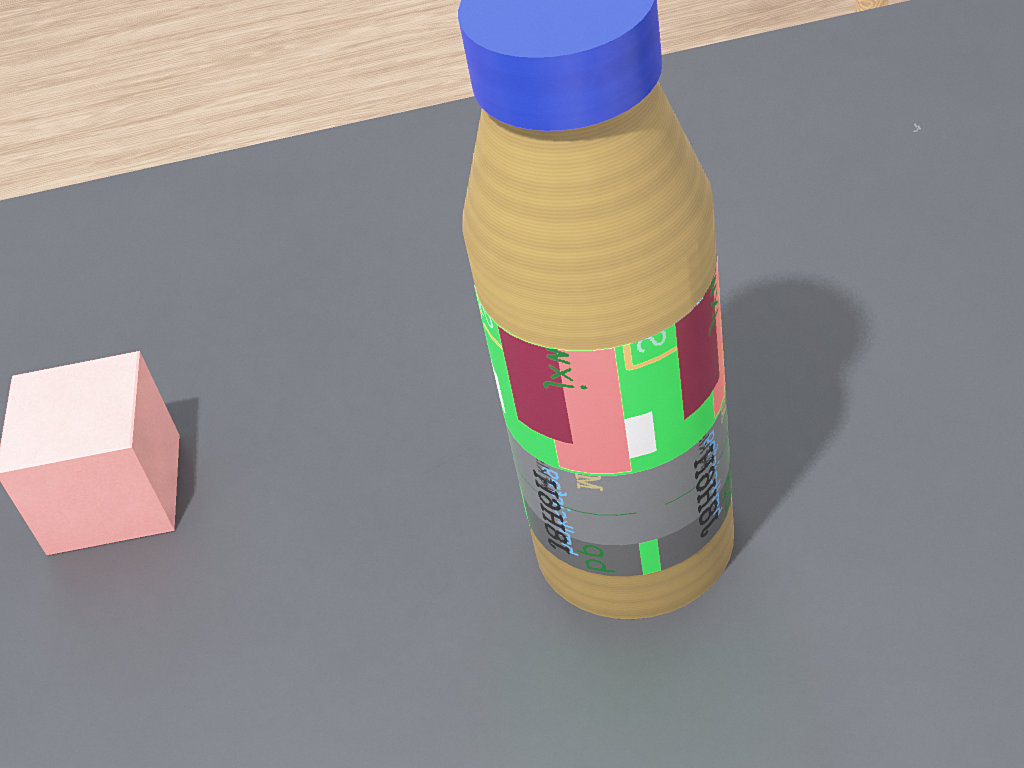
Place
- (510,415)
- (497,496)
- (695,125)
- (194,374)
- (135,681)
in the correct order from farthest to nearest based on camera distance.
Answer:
(695,125)
(194,374)
(497,496)
(135,681)
(510,415)

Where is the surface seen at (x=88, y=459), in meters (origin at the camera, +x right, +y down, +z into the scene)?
(-0.091, 0.016, 0.313)

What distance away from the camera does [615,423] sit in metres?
0.255

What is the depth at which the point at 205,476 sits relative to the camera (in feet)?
1.128

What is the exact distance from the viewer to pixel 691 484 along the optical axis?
27.4 cm

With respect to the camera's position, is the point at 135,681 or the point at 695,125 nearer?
the point at 135,681

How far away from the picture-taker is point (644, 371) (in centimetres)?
24.7

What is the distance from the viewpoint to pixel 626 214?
227mm

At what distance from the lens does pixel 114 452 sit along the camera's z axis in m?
0.313

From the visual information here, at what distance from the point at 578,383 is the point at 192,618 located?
4.59 inches

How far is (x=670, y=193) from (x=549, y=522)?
81mm

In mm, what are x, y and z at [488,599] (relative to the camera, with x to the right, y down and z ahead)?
(-5, 46, 307)

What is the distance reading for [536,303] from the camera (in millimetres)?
237

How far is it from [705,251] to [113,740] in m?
0.158

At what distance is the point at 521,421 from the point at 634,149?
0.205 feet

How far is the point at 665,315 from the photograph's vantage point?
0.241 metres

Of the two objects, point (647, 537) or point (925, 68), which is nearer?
point (647, 537)
